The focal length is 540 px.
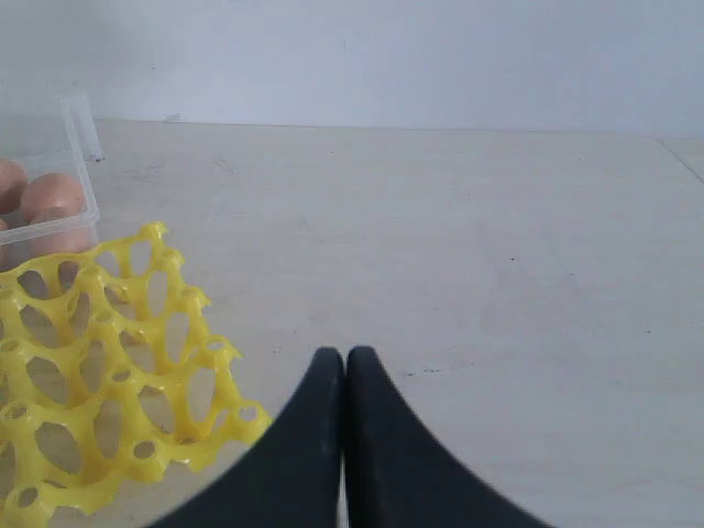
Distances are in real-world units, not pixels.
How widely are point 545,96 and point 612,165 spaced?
112 millimetres

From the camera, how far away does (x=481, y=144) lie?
633 mm

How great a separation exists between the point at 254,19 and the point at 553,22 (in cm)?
32.3

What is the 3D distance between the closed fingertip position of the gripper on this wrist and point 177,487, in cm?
20.6

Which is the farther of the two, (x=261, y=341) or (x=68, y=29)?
(x=68, y=29)

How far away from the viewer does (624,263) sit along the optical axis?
446mm

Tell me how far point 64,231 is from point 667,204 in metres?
0.525

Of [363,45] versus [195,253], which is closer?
[195,253]

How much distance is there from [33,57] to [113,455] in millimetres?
532

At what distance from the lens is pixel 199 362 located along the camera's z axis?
1.033ft

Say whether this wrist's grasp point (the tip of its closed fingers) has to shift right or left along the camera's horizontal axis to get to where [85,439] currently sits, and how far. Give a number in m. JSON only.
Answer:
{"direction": "left", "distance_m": 0.136}

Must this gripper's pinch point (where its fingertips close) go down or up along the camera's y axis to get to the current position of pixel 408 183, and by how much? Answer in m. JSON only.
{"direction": "up", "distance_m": 0.092}

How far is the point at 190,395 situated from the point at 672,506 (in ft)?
0.872

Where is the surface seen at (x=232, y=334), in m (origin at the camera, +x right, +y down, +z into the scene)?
(-0.080, 0.064, 0.370)

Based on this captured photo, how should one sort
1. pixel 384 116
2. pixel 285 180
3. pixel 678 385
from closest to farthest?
pixel 678 385, pixel 285 180, pixel 384 116

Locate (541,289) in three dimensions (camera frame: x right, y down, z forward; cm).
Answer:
(14.6, 3.7, 41.6)

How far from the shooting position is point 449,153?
612 mm

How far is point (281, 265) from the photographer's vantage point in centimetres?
43.4

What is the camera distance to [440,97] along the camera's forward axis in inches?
25.20

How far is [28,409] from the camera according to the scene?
10.85 inches

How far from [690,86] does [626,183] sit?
0.541 ft

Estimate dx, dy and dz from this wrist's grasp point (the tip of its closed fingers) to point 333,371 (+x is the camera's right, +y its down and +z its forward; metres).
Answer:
(-0.003, -0.007, -0.017)

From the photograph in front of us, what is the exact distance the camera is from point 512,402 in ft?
1.077

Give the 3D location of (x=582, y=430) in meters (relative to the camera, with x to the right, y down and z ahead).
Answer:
(0.132, 0.108, 0.312)

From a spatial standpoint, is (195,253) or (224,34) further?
(224,34)

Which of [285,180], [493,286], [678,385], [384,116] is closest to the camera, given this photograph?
[678,385]

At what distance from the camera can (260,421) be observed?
0.946 ft
